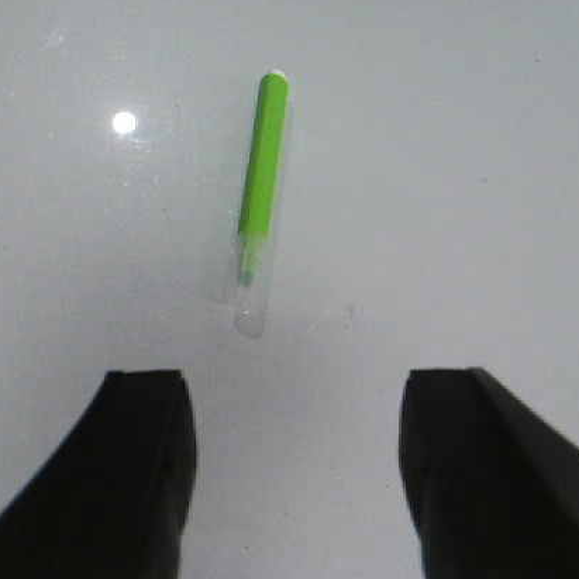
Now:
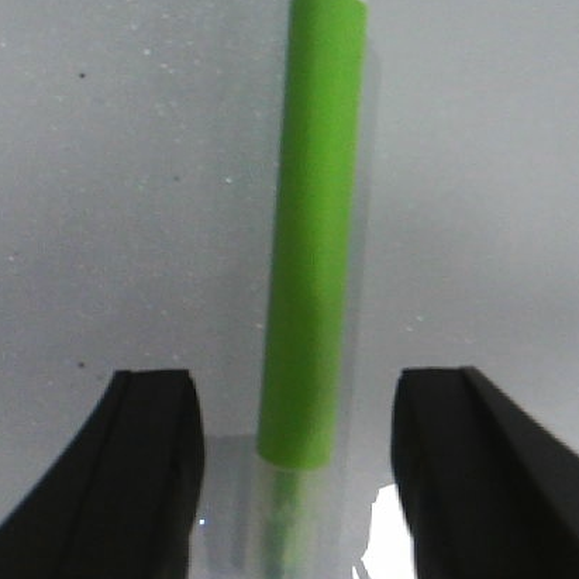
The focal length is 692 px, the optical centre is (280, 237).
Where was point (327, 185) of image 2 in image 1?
[269, 136]
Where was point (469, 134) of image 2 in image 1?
[325, 131]
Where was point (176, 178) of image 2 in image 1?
[209, 143]
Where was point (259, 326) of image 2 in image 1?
[240, 197]
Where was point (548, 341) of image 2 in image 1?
[356, 205]
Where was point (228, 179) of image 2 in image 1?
[230, 144]
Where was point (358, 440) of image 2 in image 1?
[280, 240]
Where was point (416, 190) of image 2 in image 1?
[304, 150]
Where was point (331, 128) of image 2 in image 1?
[271, 117]
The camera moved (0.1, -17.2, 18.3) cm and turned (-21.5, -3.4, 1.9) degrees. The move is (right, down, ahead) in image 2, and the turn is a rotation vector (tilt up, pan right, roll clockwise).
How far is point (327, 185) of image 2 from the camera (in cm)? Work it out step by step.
Match in image 1: (269, 136)
Lens distortion: small
With the camera's turn undone = (269, 136) rotated by (21.5, 3.4, -1.9) degrees = (303, -160)
Parallax in y = -160 - 185 = -345 px
Pixels from centre = -160 - 237 = -397 px
Depth = (focal length * move down - pixels from centre * move ahead) / parallax = (692 * (-17.2) - (-397) * 18.3) / (-345) = (-11902.4 - (-7265.1)) / (-345) = -4637.3 / (-345) = 13.4 cm
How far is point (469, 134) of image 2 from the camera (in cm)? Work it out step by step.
Match in image 1: (325, 131)
Lens distortion: small
With the camera's turn undone = (325, 131) rotated by (21.5, 3.4, -1.9) degrees = (368, -170)
Parallax in y = -170 - 134 = -304 px
Pixels from centre = -170 - 237 = -407 px
Depth = (focal length * move down - pixels from centre * move ahead) / parallax = (692 * (-17.2) - (-407) * 18.3) / (-304) = (-11902.4 - (-7448.1)) / (-304) = -4454.3 / (-304) = 14.7 cm
